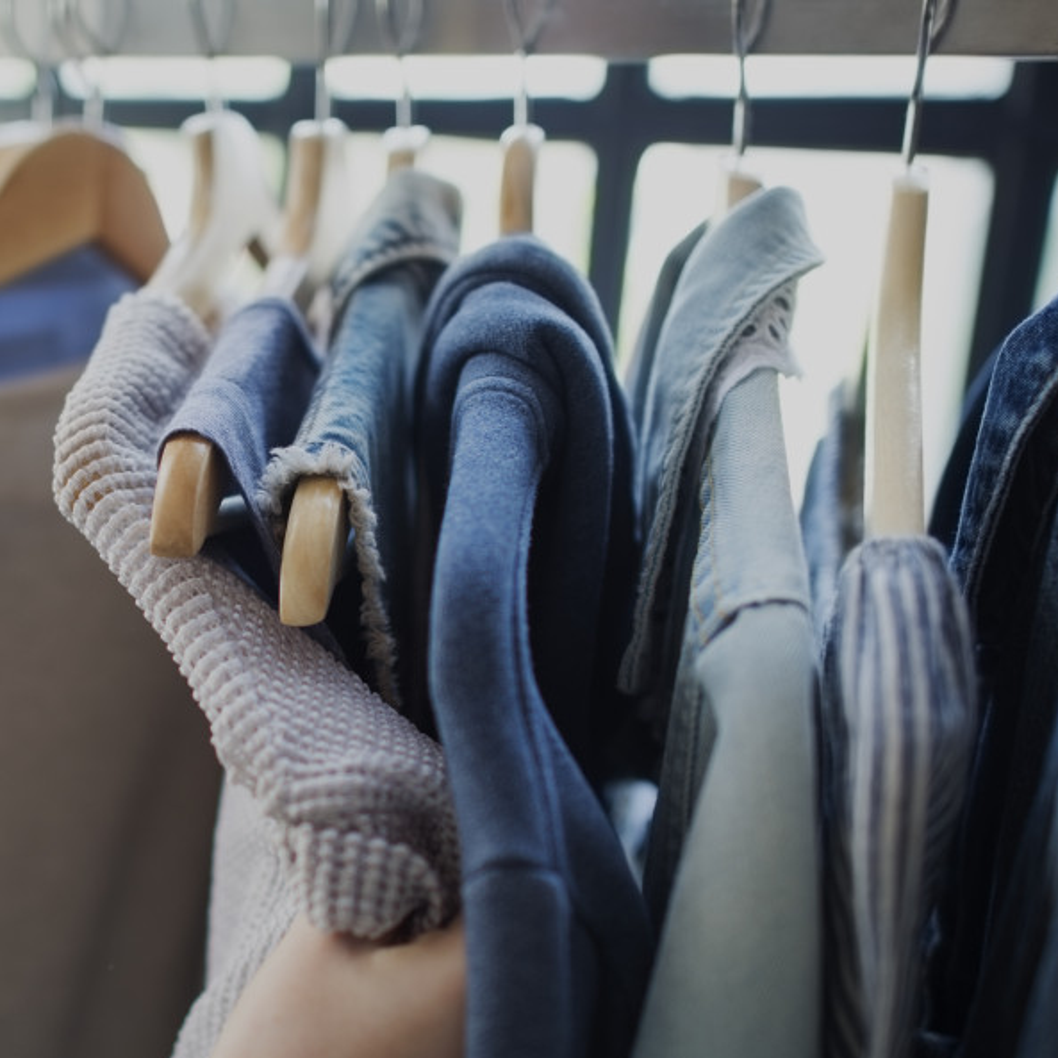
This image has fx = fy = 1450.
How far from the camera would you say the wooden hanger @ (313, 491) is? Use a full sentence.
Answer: The depth at the wooden hanger @ (313, 491) is 553 mm.
